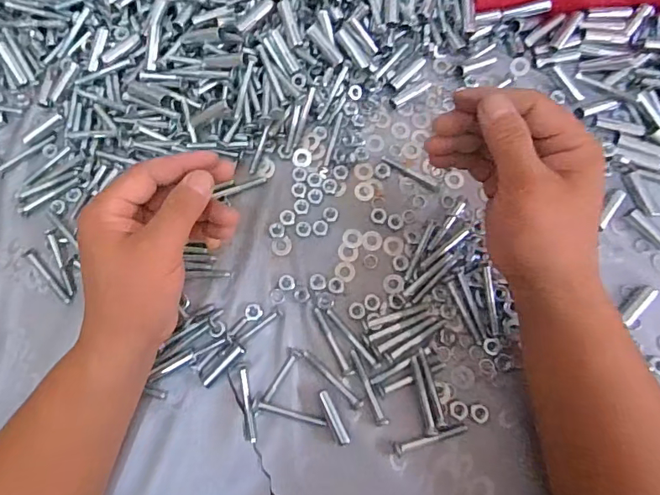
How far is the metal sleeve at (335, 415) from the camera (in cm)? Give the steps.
Edge pixels: (320, 391), (345, 445)
Real size: about 4.4 cm
Size in pixels = sqrt((345 - 320)^2 + (445 - 391)^2) = 60 px
Focal length: about 470 px
Distance = focal length * real size / size in pixels = 470 * 4.4 / 60 = 34.5 cm
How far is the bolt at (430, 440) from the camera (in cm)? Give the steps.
Edge pixels: (393, 451), (467, 426)
Real size: about 5.6 cm
Size in pixels = sqrt((467 - 393)^2 + (451 - 426)^2) = 78 px
Distance = focal length * real size / size in pixels = 470 * 5.6 / 78 = 33.7 cm
